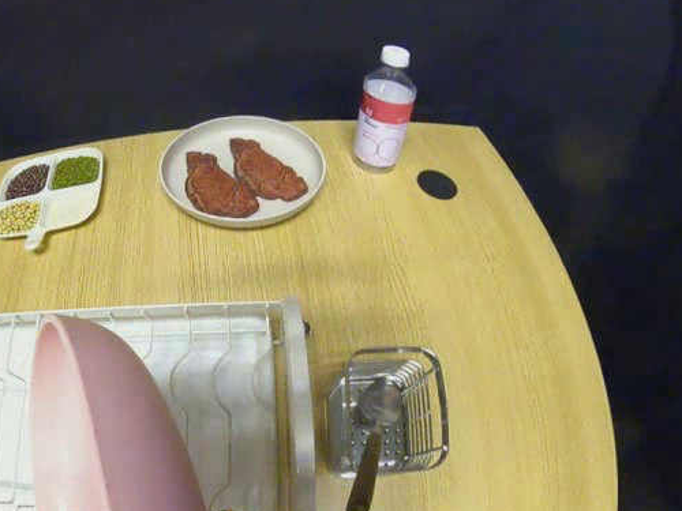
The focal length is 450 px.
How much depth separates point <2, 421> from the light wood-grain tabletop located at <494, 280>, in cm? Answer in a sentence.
From the viewpoint, the light wood-grain tabletop located at <494, 280> is farther than point <2, 421> by approximately 20.5 cm.
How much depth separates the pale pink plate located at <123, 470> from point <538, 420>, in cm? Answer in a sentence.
From the viewpoint, point <538, 420> is farther than the pale pink plate located at <123, 470> by approximately 33.1 cm.
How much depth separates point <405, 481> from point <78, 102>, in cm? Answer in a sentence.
From the viewpoint, point <78, 102> is farther than point <405, 481> by approximately 20.8 cm.
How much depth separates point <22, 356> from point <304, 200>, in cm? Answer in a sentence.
From the viewpoint, point <304, 200> is farther than point <22, 356> by approximately 15.3 cm.
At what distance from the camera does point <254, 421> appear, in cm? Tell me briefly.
The distance between the lens and point <254, 421> is 35.1 cm.
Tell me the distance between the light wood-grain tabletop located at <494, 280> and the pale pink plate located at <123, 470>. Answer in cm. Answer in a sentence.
The real-world distance between the light wood-grain tabletop located at <494, 280> and the pale pink plate located at <123, 470> is approximately 48.5 cm.
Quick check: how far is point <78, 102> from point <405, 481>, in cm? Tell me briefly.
Between point <78, 102> and point <405, 481>, the distance is 69.1 cm.
